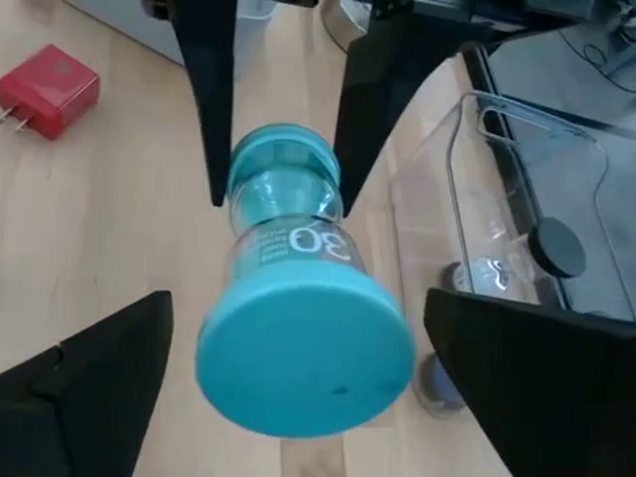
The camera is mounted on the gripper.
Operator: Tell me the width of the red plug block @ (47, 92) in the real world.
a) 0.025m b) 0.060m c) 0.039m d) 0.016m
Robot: b
